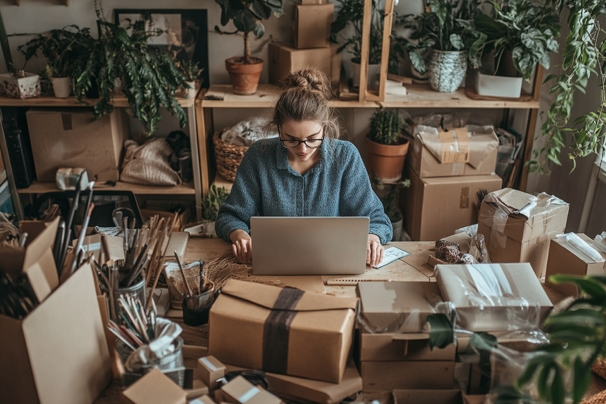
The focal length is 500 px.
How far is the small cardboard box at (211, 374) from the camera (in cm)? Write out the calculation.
Edge pixels: (199, 358), (222, 377)
Actual span ~ 6.3 cm
Span in pixels = sqrt((222 - 199)**2 + (377 - 358)**2) = 30 px
Depth = focal length * actual span / span in pixels = 500 * 6.3 / 30 = 105.0 cm
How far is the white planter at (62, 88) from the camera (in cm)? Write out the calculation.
Edge pixels: (61, 77), (61, 97)
Actual span ~ 10.9 cm
Span in pixels = 97 - 77 = 20 px
Depth = focal length * actual span / span in pixels = 500 * 10.9 / 20 = 272.5 cm
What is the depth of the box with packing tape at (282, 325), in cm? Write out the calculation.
Edge pixels: (209, 319), (352, 341)
Actual span ~ 31.9 cm
Span in pixels = sqrt((352 - 209)**2 + (341 - 319)**2) = 145 px
Depth = focal length * actual span / span in pixels = 500 * 31.9 / 145 = 110.0 cm
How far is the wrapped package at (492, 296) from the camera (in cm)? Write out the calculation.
Edge pixels: (442, 298), (547, 296)
Actual span ~ 23.9 cm
Span in pixels = sqrt((547 - 442)**2 + (298 - 296)**2) = 105 px
Depth = focal length * actual span / span in pixels = 500 * 23.9 / 105 = 113.8 cm
